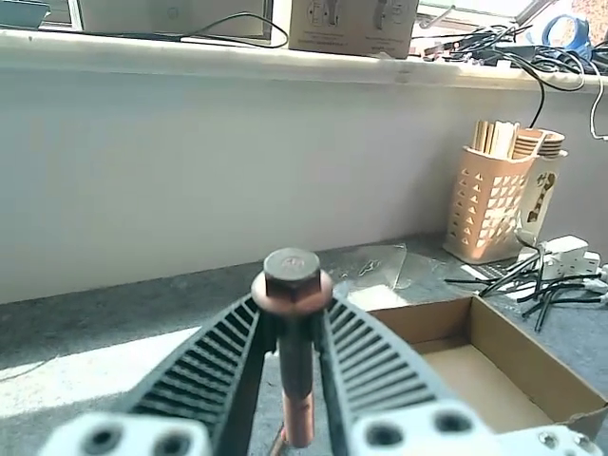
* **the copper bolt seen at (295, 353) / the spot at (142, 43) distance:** 14.5 inches
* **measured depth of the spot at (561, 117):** 29.4 inches
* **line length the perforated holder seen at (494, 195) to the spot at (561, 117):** 11.2 inches
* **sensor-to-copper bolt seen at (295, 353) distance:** 5.1 inches
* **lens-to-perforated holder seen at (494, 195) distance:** 23.3 inches
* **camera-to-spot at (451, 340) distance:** 17.8 inches
